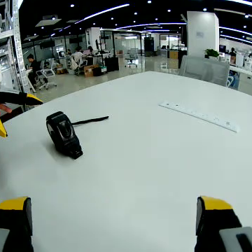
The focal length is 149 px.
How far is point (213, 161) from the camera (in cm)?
26.2
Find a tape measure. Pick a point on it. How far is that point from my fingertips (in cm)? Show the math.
Where the fingertips would meet: pixel (119, 197), depth ≈ 12.5 cm
Tape measure: pixel (62, 133), depth ≈ 29.7 cm
Forward = object depth - fingertip depth = 29.7 - 12.5 = 17.2 cm
Right of the fingertips ≈ -11.3 cm
Down from the fingertips ≈ -5.3 cm
Distance = sqrt(forward^2 + right^2 + down^2) = sqrt(17.2^2 + (-11.3)^2 + (-5.3)^2) = 21.3 cm
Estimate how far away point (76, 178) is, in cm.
26.4
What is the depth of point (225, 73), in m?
0.881
